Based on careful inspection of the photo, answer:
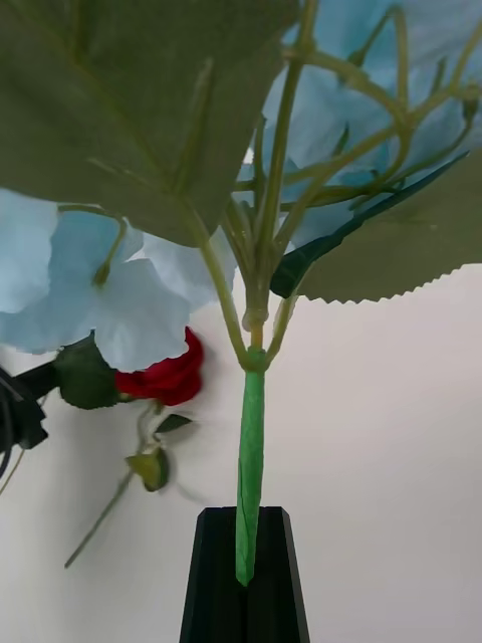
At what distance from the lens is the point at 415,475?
32.0 cm

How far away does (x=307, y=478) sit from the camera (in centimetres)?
36.1

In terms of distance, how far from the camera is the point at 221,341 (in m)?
0.423

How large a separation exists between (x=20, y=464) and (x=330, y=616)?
1.437 feet

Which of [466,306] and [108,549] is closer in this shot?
[466,306]

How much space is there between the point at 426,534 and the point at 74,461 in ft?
1.316

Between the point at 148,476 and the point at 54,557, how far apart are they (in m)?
0.206

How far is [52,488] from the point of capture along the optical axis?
1.669 ft

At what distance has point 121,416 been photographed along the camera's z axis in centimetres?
47.2

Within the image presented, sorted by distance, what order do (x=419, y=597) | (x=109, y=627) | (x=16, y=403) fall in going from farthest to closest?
(x=109, y=627), (x=16, y=403), (x=419, y=597)

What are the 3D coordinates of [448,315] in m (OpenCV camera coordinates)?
(0.176, -0.006, 0.325)

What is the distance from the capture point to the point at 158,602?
1.361ft

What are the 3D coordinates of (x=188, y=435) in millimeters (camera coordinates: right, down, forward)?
(-51, 121, 425)

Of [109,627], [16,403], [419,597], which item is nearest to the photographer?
[419,597]

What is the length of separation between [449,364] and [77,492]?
0.444 m

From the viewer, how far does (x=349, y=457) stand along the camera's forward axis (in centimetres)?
34.6

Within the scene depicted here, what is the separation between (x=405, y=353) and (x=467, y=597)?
0.188 m

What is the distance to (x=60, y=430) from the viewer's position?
0.517 m

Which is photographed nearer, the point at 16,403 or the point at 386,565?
the point at 386,565

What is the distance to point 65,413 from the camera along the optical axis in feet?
1.692

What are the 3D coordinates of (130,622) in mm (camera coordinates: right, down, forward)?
(-116, 328, 427)

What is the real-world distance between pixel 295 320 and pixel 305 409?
85 millimetres

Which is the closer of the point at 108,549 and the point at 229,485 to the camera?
the point at 229,485
